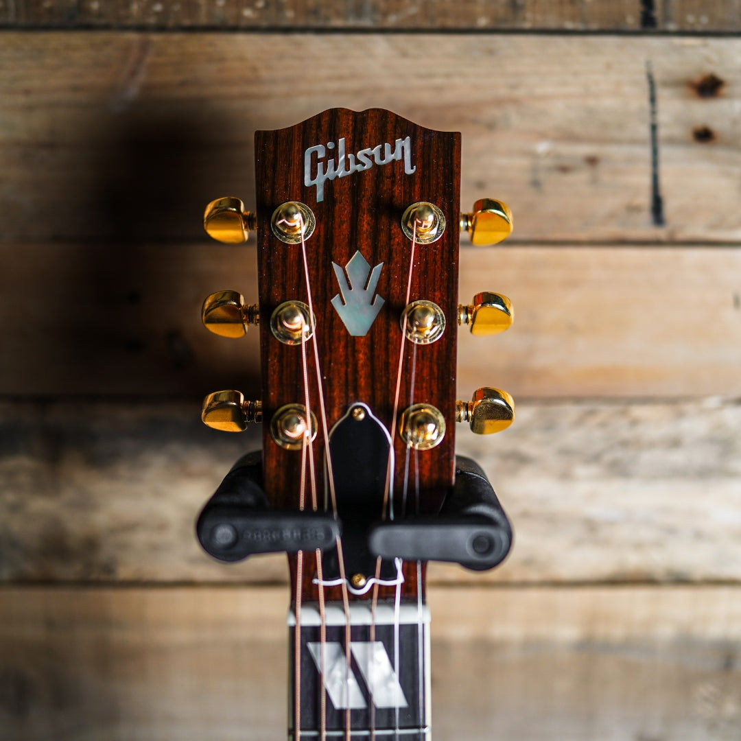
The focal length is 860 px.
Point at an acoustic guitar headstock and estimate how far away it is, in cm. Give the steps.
Location: (359, 331)
Opposite edges: (359, 112), (359, 598)
Span in pixels = 598 - 112 = 486 px
True span ≈ 15.2 cm
Depth = focal length × true span / span in pixels = 860 × 15.2 / 486 = 26.9 cm
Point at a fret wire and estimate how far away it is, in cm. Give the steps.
Location: (377, 731)
Opposite edges: (302, 733), (429, 730)
Span in pixels = √((429 - 302)² + (733 - 730)²) = 127 px
True span ≈ 4.2 cm
Depth = focal length × true span / span in pixels = 860 × 4.2 / 127 = 28.4 cm
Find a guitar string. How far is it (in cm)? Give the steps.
Location: (418, 600)
Opposite edges: (416, 451), (420, 724)
Span in pixels = √((420 - 416)² + (724 - 451)²) = 273 px
True span ≈ 9.1 cm
Depth = focal length × true span / span in pixels = 860 × 9.1 / 273 = 28.7 cm
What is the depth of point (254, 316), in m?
0.27
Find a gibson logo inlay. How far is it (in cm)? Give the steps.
Location: (353, 161)
Opposite edges: (304, 170), (410, 149)
Span in pixels = √((410 - 304)² + (170 - 149)²) = 108 px
True span ≈ 3.4 cm
Depth = focal length × true span / span in pixels = 860 × 3.4 / 108 = 27.1 cm
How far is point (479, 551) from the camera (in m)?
0.24
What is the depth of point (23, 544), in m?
0.36
